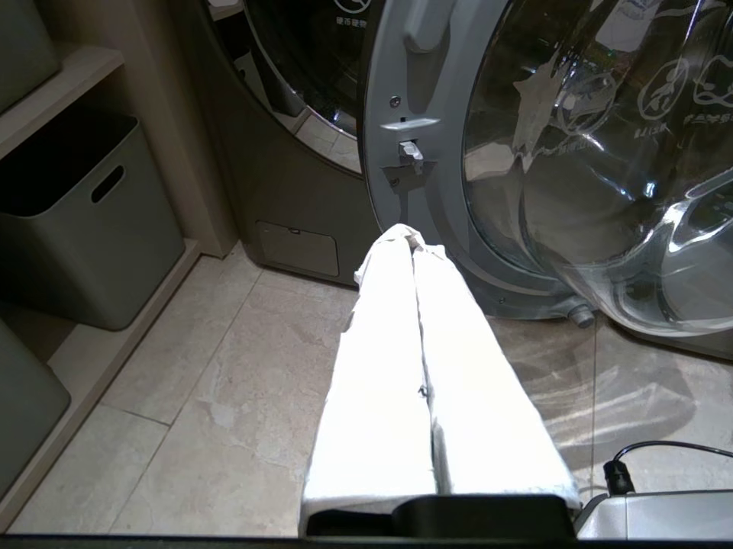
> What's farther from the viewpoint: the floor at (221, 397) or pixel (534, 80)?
The floor at (221, 397).
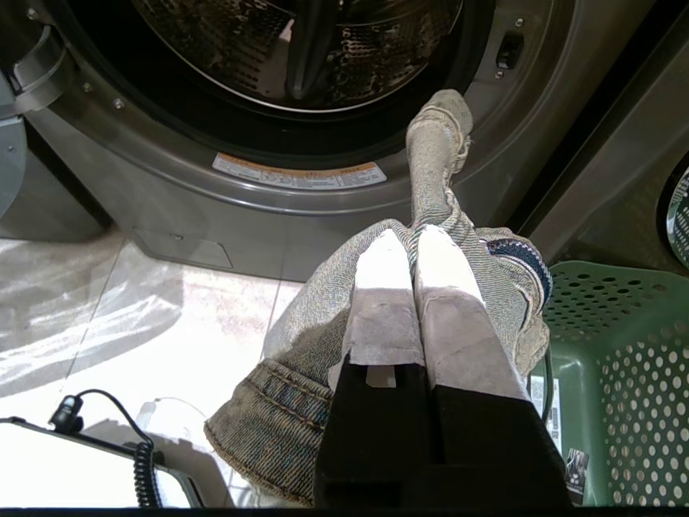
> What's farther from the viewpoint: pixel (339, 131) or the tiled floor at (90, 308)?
The tiled floor at (90, 308).
